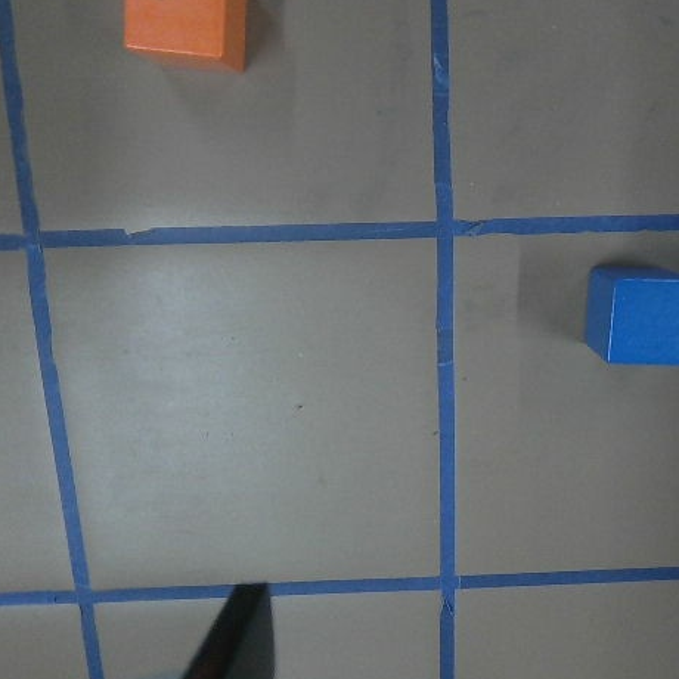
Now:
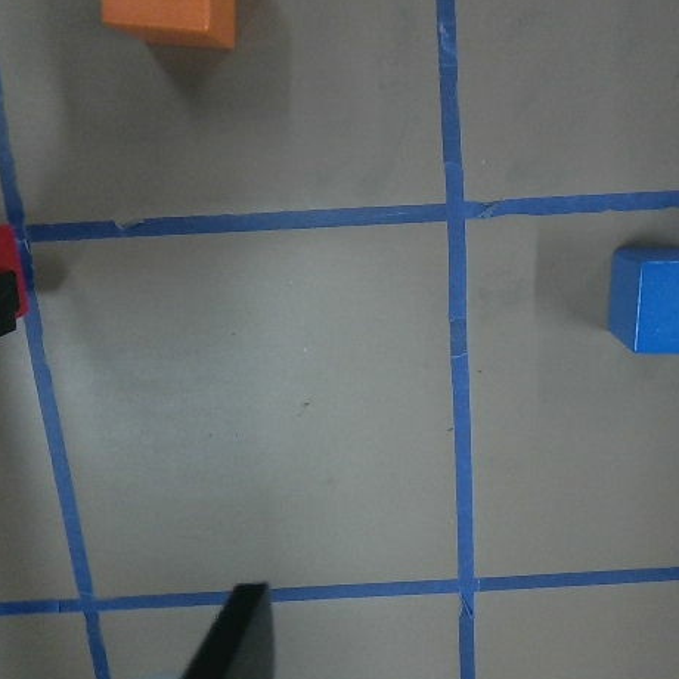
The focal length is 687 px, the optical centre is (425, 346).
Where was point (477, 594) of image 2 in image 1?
[458, 591]
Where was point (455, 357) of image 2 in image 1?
[441, 365]
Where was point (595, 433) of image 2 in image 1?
[571, 439]
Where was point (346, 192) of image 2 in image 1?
[343, 208]
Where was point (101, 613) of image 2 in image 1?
[95, 605]
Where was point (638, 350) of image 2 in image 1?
[611, 361]
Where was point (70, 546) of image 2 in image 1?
[68, 540]
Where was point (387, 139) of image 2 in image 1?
[383, 160]
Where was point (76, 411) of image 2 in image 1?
[80, 408]
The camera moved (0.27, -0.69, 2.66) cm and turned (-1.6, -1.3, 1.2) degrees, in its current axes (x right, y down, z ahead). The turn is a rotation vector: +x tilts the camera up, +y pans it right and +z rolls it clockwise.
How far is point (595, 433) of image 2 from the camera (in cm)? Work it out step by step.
Match in image 1: (571, 439)
Lens distortion: small
Without the rotation = (571, 439) rotated by (1.6, 1.3, -1.2) degrees = (589, 417)
Parallax in y = 417 − 433 = -16 px
Pixels from centre = 417 − 346 = 71 px
Depth = (focal length × move down − pixels from centre × move ahead) ÷ parallax = (687 × (-0.69) − 71 × 2.66) ÷ (-16) = (-474.03 − 188.86) ÷ (-16) = -662.89 ÷ (-16) = 41.4 cm
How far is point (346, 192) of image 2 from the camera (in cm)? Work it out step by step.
Match in image 1: (343, 208)
Lens distortion: small
Without the rotation = (343, 208) rotated by (1.6, 1.3, -1.2) degrees = (355, 190)
Parallax in x = 355 − 346 = 9 px, too small to triangulate
Estimated depth ≈ 38.1 cm
